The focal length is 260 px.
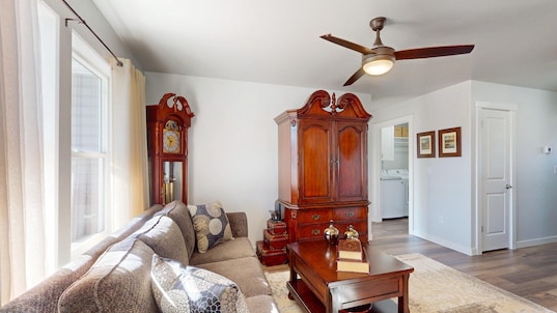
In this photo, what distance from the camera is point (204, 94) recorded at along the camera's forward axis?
3.47 meters

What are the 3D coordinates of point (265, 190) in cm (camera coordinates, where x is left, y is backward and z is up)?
(18, -365, -48)

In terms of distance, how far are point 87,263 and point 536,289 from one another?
3566 millimetres

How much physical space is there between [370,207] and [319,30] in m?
3.35

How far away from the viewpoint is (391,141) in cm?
639

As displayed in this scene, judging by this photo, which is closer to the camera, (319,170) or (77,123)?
(77,123)

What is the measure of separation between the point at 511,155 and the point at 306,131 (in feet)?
9.88

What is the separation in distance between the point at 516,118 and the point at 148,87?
16.6 ft

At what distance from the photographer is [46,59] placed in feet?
4.72

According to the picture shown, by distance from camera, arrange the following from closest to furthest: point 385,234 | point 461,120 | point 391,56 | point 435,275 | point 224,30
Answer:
point 391,56
point 224,30
point 435,275
point 461,120
point 385,234

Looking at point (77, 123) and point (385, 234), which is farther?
point (385, 234)

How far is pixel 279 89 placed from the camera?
3753 millimetres

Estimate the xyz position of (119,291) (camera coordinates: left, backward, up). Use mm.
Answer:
(488, -811, -419)

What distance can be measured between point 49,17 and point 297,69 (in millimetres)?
2269

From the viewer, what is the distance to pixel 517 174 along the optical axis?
3.61 meters

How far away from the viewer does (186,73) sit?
3.33 meters

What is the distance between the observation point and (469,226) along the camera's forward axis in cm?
333

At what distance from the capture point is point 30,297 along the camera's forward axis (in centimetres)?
74

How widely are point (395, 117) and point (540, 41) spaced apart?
2.43 m

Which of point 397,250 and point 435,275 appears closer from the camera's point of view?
point 435,275

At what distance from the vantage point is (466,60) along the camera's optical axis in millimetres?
2766

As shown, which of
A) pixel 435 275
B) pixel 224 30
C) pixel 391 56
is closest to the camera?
pixel 391 56

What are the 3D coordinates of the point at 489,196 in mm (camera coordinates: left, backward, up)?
(-2897, -3457, -550)
